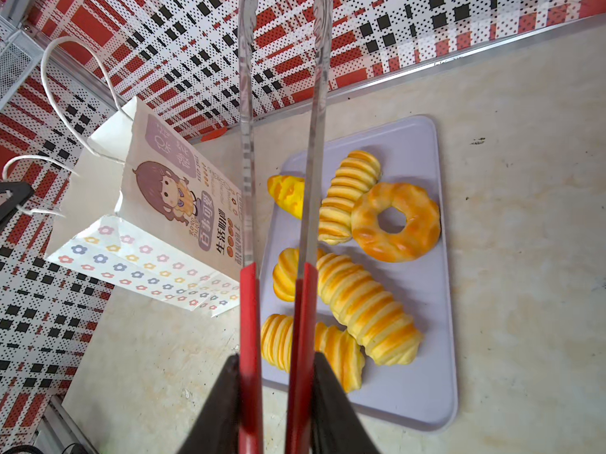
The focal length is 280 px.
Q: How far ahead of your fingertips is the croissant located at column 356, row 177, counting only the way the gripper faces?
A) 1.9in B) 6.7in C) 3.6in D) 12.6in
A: D)
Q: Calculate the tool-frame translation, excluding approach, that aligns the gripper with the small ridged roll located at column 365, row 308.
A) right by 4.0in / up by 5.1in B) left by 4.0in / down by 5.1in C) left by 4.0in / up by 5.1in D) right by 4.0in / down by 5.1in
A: D)
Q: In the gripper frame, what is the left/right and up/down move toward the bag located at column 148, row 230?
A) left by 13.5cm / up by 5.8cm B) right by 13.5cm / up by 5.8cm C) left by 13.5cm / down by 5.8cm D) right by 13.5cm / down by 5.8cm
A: C)
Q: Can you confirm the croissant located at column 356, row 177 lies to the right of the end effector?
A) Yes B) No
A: A)
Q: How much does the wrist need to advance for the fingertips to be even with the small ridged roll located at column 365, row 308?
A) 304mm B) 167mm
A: B)
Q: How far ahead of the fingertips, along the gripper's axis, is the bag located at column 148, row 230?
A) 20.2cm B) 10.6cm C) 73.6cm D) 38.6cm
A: A)
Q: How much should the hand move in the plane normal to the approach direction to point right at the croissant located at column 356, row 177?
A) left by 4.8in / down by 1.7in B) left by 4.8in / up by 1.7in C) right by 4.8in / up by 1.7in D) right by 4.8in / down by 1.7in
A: D)
